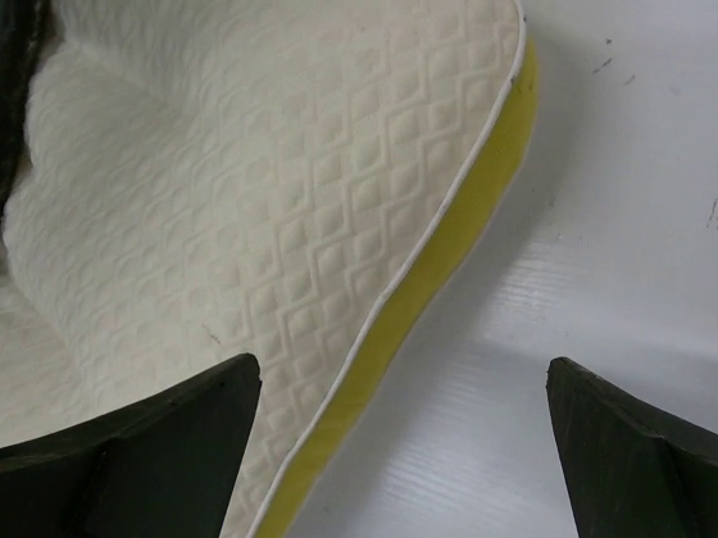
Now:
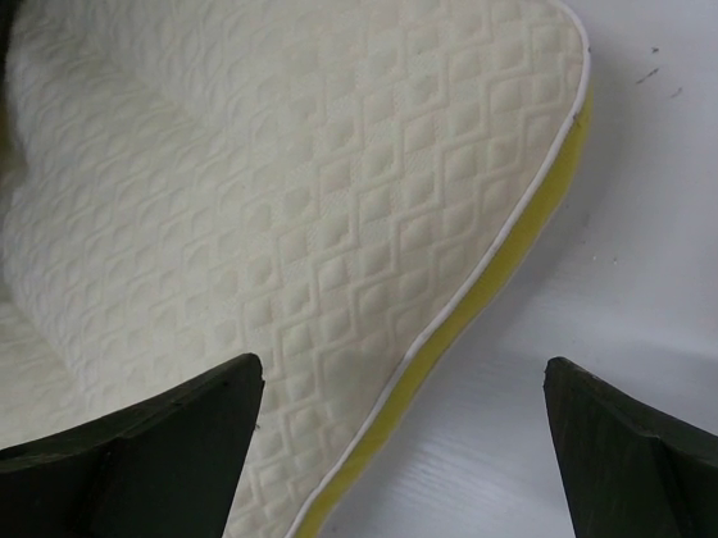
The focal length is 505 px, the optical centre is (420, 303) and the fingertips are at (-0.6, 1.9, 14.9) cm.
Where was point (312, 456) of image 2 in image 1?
[284, 416]
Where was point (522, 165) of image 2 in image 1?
[463, 127]
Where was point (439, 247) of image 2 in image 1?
[388, 207]
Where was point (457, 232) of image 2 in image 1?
[404, 192]
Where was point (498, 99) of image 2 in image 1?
[436, 66]
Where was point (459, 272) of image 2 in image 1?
[411, 231]
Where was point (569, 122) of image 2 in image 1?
[508, 85]
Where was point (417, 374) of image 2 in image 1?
[387, 340]
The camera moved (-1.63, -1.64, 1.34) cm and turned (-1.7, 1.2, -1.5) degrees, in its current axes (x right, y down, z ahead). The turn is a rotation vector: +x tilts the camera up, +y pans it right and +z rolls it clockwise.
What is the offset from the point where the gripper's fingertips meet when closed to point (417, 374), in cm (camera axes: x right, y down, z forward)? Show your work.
In image 1: (387, 340)
Lens distortion: small
Corrected for the turn = (387, 340) rotated by (1.7, -1.2, 1.5) degrees = (376, 324)
Parallax in y = 324 − 374 = -50 px
Pixels from centre = 324 − 303 = 21 px
Depth = (focal length × move down − pixels from centre × move ahead) ÷ parallax = (505 × (-1.64) − 21 × 1.34) ÷ (-50) = (-828.2 − 28.14) ÷ (-50) = -856.34 ÷ (-50) = 17.1 cm
Right of the camera = (x − centre x) × depth ÷ focal length = (417 − 420) × 17.1 ÷ 505 = -0.1 cm
Down from the camera = (y − centre y) × depth ÷ focal length = (374 − 303) × 17.1 ÷ 505 = 2.4 cm
Offset = (right, down, depth) − fingertips = (-0.1, 2.4, 17.1) − (-0.6, 1.9, 14.9) = (0.5, 0.5, 2.2) cm
Is that point where the fingertips would close? no
